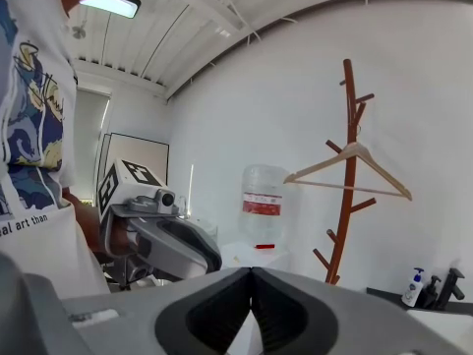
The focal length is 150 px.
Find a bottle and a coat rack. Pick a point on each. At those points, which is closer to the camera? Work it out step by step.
Bottle: at (263, 182), depth ≈ 74.7 cm
Coat rack: at (354, 150), depth ≈ 39.8 cm
Depths: 39.8 < 74.7
Closer to the camera: coat rack
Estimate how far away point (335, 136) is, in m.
0.71
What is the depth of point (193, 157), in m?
1.66
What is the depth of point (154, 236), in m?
0.12
